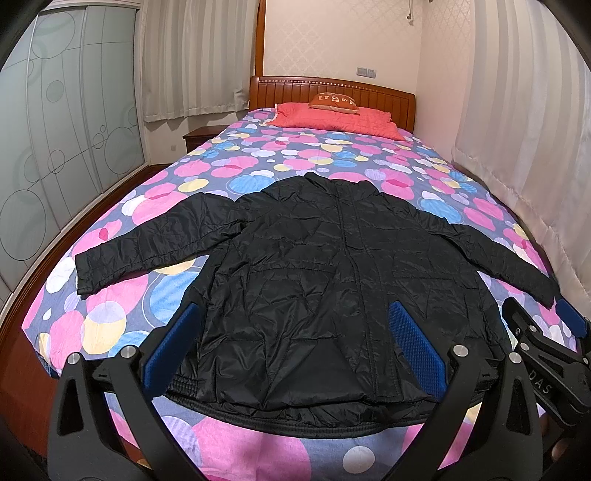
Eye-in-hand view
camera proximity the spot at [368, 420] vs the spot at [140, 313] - the spot at [368, 420]
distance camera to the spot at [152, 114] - 70.9 in
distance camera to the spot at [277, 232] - 18.0 in
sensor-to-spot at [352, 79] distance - 60.7 in
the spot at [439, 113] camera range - 45.5 in
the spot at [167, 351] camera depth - 2.8 in
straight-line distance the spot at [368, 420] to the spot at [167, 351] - 9.0 in
